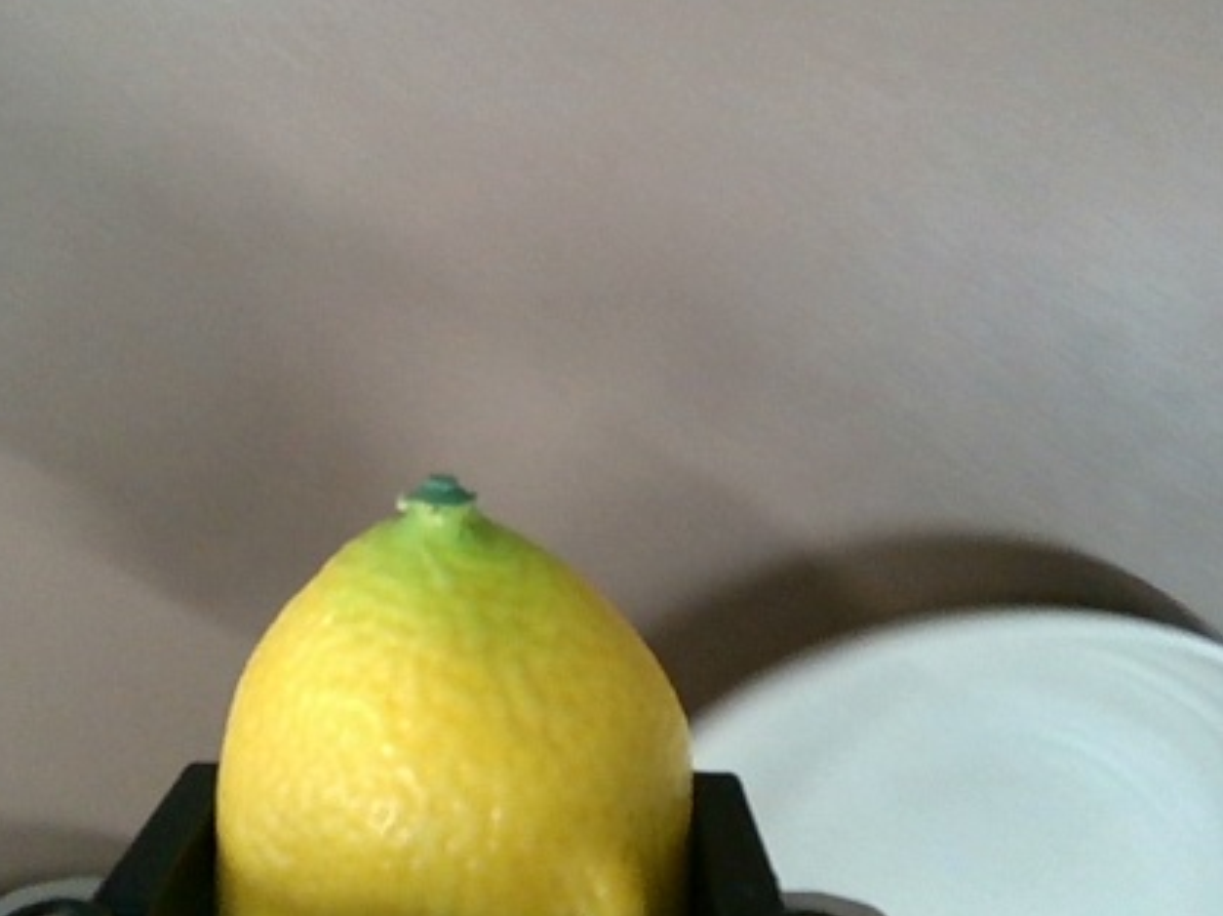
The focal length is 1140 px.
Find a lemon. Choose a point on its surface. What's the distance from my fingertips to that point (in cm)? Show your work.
Where the fingertips would meet: pixel (461, 854), depth ~ 16.4 cm
Lemon: pixel (452, 794), depth ~ 11.9 cm
Forward = object depth - fingertip depth = 11.9 - 16.4 = -4.5 cm
Right of the fingertips ~ 0.2 cm
Down from the fingertips ~ -2.4 cm
Distance = sqrt(forward**2 + right**2 + down**2) = sqrt((-4.5)**2 + 0.2**2 + (-2.4)**2) = 5.1 cm
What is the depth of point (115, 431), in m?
0.240
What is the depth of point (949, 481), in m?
0.242
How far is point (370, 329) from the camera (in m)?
0.233
